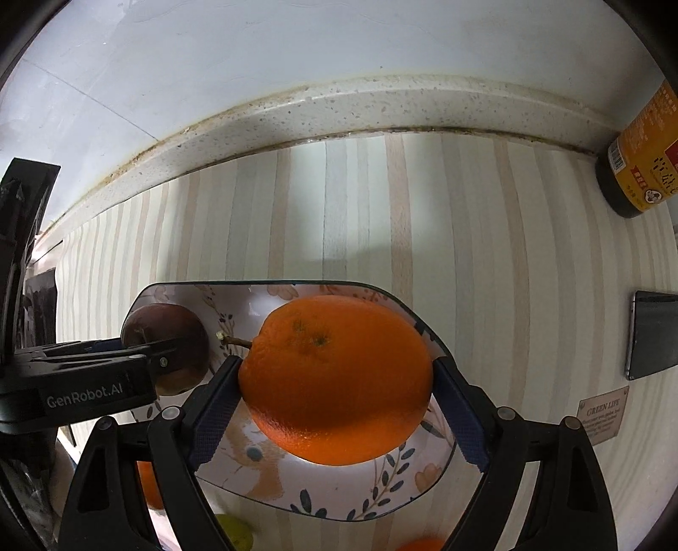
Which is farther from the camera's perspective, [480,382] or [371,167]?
[371,167]

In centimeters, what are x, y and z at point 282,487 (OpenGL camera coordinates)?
(-3.9, -13.9, -14.2)

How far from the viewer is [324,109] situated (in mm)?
148

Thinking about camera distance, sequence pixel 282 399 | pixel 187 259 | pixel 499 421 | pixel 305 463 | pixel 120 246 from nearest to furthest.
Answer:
pixel 499 421, pixel 282 399, pixel 305 463, pixel 187 259, pixel 120 246

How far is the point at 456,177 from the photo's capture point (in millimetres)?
152

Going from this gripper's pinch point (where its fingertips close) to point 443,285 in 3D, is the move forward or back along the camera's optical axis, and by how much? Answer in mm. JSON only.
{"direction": "forward", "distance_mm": 20}

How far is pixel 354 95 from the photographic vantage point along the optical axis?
5.28 inches

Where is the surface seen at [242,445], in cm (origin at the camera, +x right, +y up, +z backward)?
(-7.1, -11.8, -16.1)

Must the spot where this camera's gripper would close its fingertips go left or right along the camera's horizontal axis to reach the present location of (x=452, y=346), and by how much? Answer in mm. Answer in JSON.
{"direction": "right", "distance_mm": 68}

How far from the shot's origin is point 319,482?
0.141m

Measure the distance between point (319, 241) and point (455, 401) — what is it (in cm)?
12.5

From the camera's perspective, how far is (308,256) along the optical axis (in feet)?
0.559

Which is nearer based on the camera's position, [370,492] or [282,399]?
[282,399]

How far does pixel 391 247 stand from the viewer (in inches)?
6.24

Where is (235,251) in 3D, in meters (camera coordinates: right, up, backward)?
(-0.076, 0.027, -0.184)

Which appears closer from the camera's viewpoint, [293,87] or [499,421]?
[499,421]

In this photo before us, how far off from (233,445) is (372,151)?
24.0cm

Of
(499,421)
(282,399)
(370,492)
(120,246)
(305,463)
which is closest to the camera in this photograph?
(499,421)

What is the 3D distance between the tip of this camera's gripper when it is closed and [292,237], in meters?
0.089

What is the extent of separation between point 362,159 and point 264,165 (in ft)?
0.256

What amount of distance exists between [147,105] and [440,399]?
25.8 centimetres

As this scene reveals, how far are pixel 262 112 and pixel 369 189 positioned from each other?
93mm

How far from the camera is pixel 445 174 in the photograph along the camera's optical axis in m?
0.154

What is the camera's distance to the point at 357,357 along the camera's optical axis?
0.089 metres

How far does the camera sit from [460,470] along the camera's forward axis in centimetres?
13.2

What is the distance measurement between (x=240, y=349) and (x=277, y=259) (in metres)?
0.067

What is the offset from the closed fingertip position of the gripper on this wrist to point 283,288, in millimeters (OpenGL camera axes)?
(-31, 36, -15)
